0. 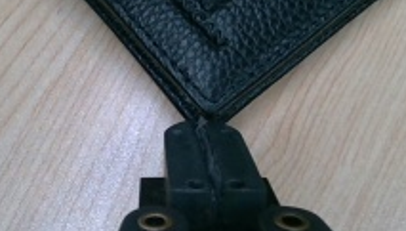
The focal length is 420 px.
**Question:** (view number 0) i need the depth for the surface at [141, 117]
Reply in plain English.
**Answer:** The range from the camera to the surface at [141, 117] is 117 mm.

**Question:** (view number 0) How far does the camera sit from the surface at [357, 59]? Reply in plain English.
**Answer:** The surface at [357, 59] sits 128 mm from the camera.

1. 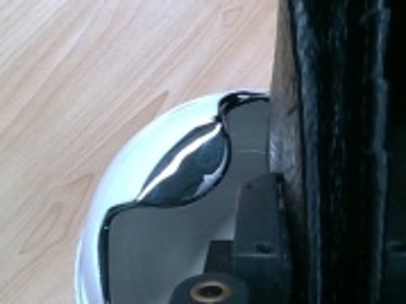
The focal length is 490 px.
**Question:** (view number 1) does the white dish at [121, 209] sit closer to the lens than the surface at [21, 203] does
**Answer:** yes

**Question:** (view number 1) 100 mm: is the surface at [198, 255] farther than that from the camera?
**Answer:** yes

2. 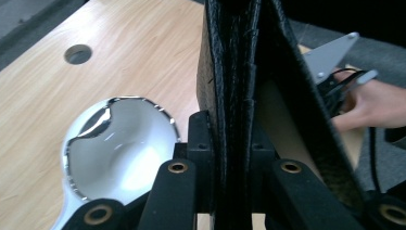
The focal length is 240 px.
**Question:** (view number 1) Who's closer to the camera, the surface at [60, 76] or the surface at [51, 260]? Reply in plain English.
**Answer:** Of the surface at [60, 76] and the surface at [51, 260], the shallower in depth is the surface at [51, 260].

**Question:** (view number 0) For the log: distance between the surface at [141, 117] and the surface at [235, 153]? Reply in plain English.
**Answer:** The vector from the surface at [141, 117] to the surface at [235, 153] has a length of 40 mm.

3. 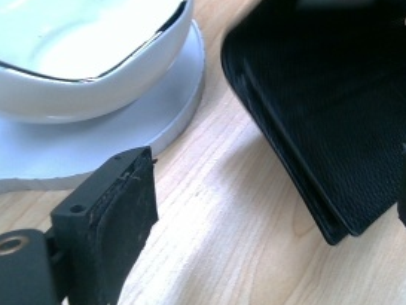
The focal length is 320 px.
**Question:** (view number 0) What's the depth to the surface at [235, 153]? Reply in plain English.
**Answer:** The range from the camera to the surface at [235, 153] is 86 mm.

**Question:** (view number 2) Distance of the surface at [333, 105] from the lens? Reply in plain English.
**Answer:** Measured from the camera, the surface at [333, 105] is 301 mm away.

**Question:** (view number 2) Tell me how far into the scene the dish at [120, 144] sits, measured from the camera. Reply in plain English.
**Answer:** The image puts the dish at [120, 144] at a depth of 334 mm.

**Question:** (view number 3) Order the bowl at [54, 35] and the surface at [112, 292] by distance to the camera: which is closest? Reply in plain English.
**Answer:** Depth-wise, of the bowl at [54, 35] and the surface at [112, 292], the nearer is the surface at [112, 292].

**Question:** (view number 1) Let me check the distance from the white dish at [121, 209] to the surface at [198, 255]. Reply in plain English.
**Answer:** Measured point to point, the white dish at [121, 209] and the surface at [198, 255] are 32 mm apart.

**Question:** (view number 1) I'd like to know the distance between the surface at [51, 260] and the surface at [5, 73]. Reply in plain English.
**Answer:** The distance of the surface at [51, 260] from the surface at [5, 73] is about 134 mm.

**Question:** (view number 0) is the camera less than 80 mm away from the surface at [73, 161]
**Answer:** no

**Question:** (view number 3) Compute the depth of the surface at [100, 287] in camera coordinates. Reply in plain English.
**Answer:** From where the picture was taken, the surface at [100, 287] is about 73 mm away.

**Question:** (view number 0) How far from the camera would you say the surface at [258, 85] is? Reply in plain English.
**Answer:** The distance between the lens and the surface at [258, 85] is 114 mm.

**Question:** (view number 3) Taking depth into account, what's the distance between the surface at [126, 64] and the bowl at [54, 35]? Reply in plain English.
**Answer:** The distance from the surface at [126, 64] to the bowl at [54, 35] is 106 mm.

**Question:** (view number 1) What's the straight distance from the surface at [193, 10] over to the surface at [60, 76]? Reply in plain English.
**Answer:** In the real scene, the surface at [193, 10] and the surface at [60, 76] are separated by 102 mm, point to point.

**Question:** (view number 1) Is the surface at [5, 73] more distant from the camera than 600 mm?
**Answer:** no

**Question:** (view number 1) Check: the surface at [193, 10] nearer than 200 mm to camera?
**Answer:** no

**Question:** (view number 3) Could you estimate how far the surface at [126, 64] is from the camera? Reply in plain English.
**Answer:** From the lens, the surface at [126, 64] is about 139 mm away.

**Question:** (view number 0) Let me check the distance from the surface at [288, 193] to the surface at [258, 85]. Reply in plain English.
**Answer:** The distance of the surface at [288, 193] from the surface at [258, 85] is about 30 mm.

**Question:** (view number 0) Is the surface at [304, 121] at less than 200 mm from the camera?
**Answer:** yes

